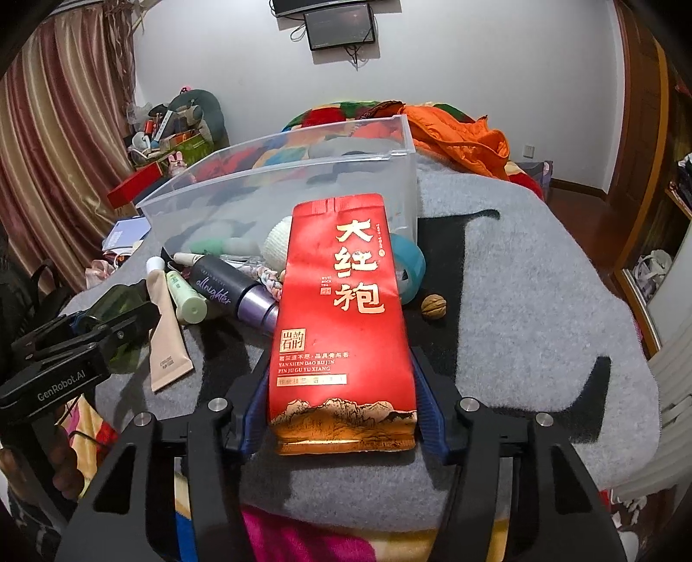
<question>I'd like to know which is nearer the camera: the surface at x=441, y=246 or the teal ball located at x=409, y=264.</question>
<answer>The teal ball located at x=409, y=264</answer>
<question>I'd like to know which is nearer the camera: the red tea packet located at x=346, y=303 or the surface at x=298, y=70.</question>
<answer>The red tea packet located at x=346, y=303</answer>
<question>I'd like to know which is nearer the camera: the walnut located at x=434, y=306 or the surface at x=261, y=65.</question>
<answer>The walnut located at x=434, y=306</answer>
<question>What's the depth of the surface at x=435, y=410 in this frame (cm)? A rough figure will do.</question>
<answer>Approx. 7 cm</answer>
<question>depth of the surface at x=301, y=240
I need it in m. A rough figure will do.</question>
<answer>Approx. 0.14 m</answer>
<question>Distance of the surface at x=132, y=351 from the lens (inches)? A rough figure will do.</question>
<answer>Approx. 6 in</answer>
